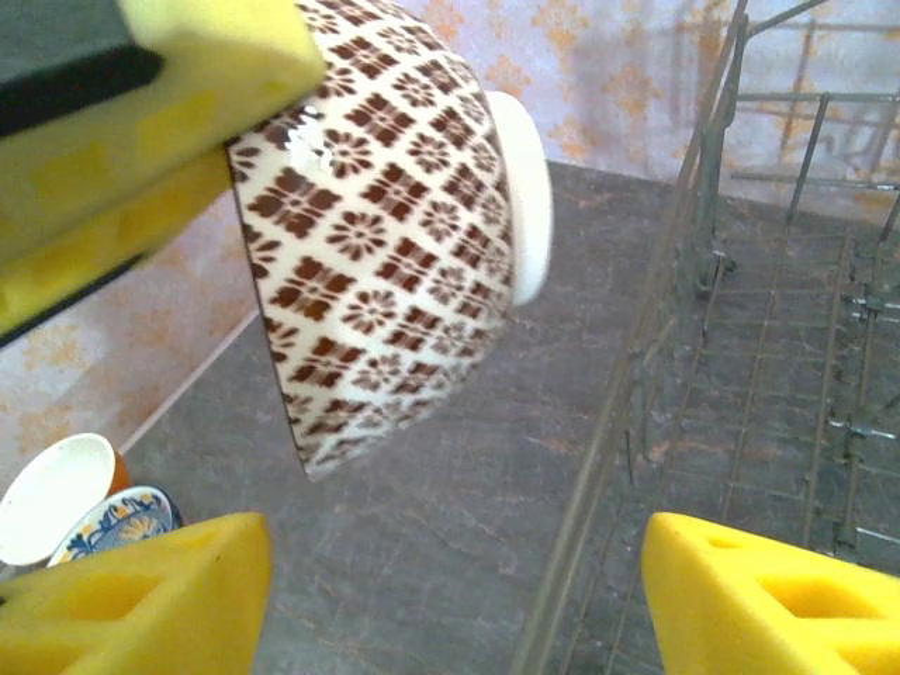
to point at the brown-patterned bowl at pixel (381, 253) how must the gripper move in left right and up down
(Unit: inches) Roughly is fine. Left: 0 inches / up: 2 inches.
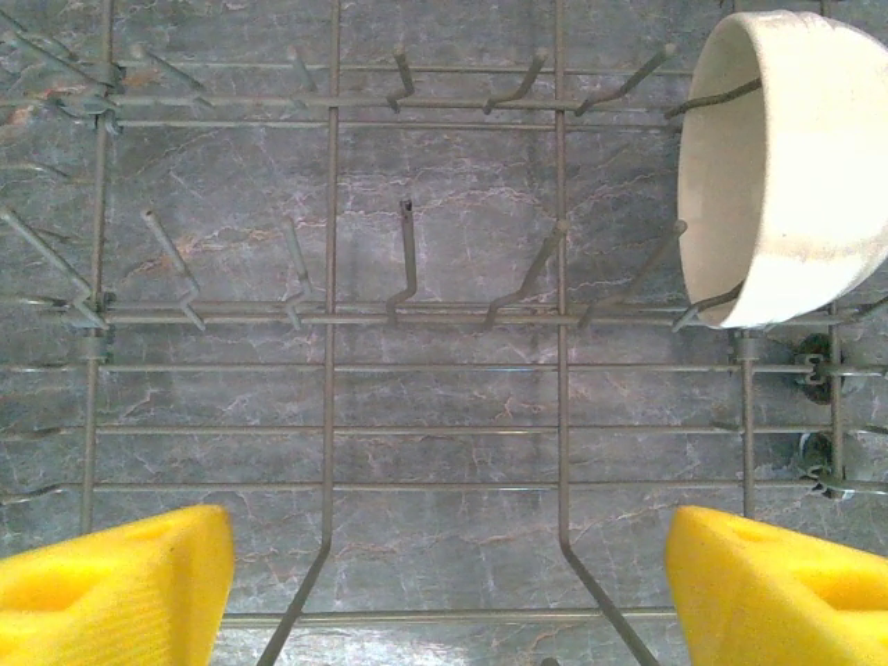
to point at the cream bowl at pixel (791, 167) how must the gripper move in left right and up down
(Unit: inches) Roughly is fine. Right: 4 inches / up: 2 inches.
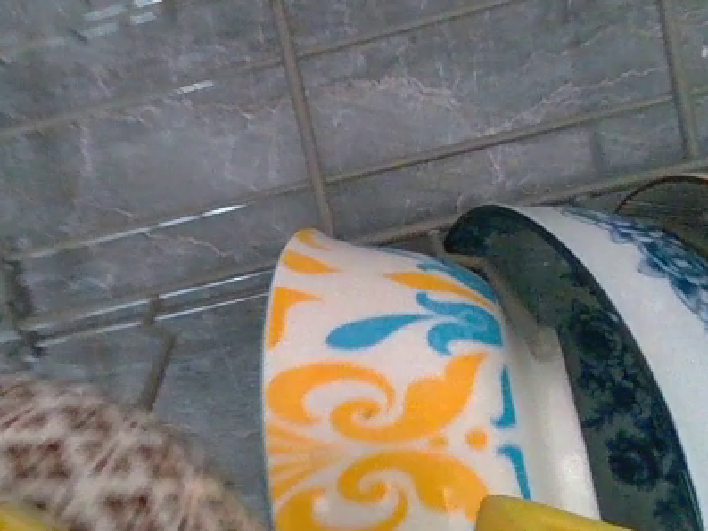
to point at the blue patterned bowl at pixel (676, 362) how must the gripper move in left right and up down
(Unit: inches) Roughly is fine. Right: 3 inches / up: 0 inches.
